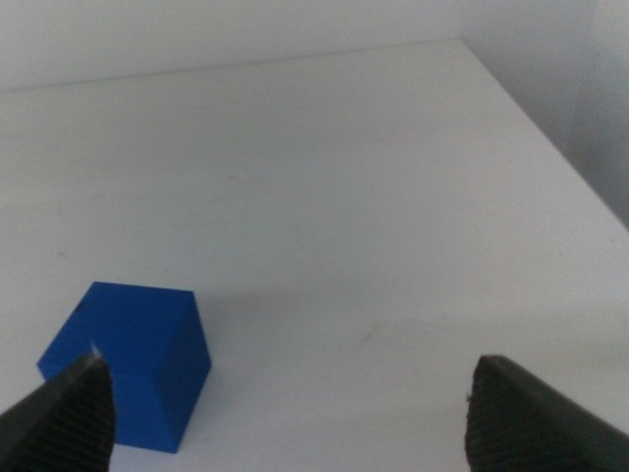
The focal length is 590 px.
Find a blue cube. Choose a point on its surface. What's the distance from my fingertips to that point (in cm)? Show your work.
Where the fingertips would meet: pixel (288, 398), depth ≈ 11.9 cm
Blue cube: pixel (134, 321), depth ≈ 24.5 cm
Forward = object depth - fingertip depth = 24.5 - 11.9 = 12.6 cm
Right of the fingertips ≈ -5.6 cm
Down from the fingertips ≈ 0.2 cm
Distance = √(forward² + right² + down²) = √(12.6² + (-5.6)² + 0.2²) = 13.8 cm
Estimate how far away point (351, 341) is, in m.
0.288
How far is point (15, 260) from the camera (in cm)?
37.4
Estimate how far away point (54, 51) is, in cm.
58.8
